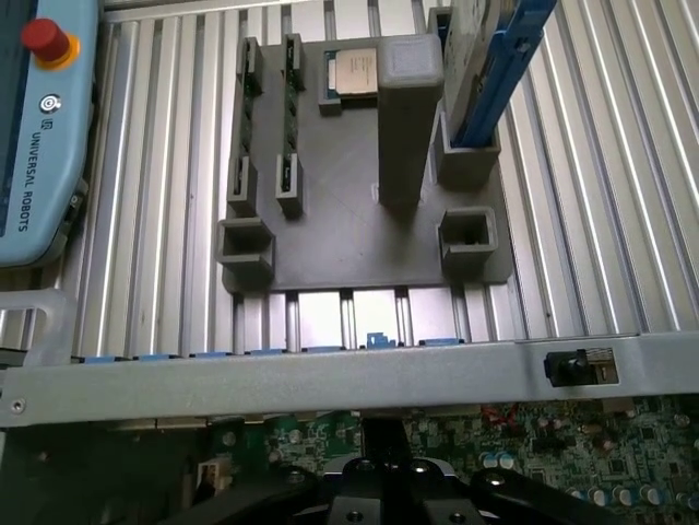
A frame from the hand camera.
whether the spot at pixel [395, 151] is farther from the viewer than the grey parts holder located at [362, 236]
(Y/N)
N
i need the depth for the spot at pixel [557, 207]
I'd estimate 13 inches.
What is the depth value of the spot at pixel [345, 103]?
14 inches, roughly.
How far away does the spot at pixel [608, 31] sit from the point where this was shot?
About 14 inches from the camera.
